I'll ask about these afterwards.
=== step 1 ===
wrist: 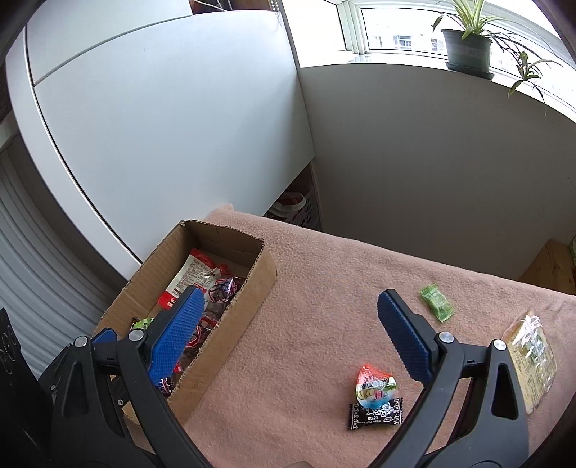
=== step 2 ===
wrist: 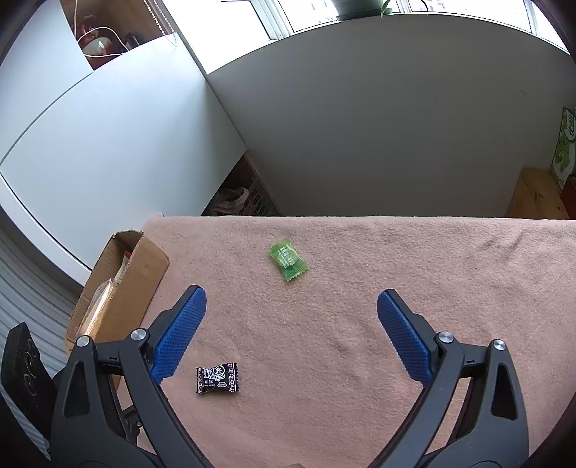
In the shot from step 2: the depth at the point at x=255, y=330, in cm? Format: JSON {"result_cm": 19}
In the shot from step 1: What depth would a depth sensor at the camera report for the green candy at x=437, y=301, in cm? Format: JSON {"result_cm": 20}
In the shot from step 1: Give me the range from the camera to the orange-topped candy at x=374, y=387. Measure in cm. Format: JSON {"result_cm": 15}
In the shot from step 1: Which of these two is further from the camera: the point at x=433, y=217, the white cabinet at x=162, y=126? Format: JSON {"result": "point at x=433, y=217"}
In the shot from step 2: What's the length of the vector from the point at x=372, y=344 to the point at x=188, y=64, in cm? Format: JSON {"result_cm": 79}
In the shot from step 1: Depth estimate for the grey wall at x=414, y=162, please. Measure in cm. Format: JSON {"result_cm": 57}
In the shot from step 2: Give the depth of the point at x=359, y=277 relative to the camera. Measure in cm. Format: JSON {"result_cm": 18}
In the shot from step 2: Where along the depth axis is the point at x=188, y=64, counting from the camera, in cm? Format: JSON {"result_cm": 50}
